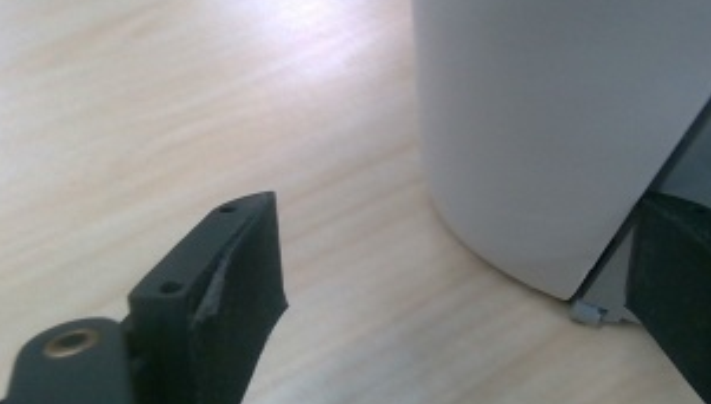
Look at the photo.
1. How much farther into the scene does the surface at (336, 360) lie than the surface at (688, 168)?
0.067 meters.
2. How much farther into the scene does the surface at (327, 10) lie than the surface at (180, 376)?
0.161 meters.
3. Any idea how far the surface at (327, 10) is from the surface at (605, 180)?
0.175 meters.
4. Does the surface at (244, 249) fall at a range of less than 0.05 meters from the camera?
No.
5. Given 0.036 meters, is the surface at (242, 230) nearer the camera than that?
No.
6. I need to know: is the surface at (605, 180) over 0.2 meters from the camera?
No.
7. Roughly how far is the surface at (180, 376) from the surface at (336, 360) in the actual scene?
0.080 meters.
